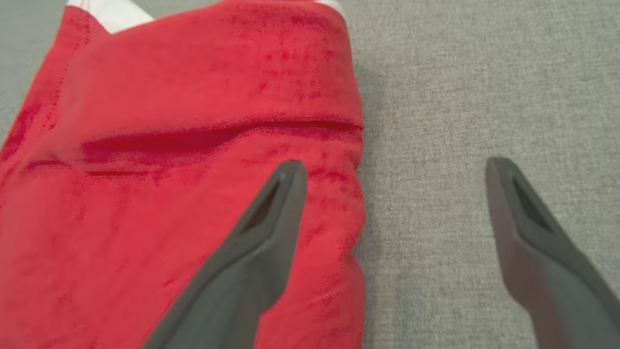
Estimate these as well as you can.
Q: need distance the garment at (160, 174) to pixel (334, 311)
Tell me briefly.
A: 85 mm or so.
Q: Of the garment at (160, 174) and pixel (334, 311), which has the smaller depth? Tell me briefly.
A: Pixel (334, 311) is closest.
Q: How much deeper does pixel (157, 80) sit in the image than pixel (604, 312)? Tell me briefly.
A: It's 107 mm farther away.
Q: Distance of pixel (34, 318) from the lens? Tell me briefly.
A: Roughly 173 mm.
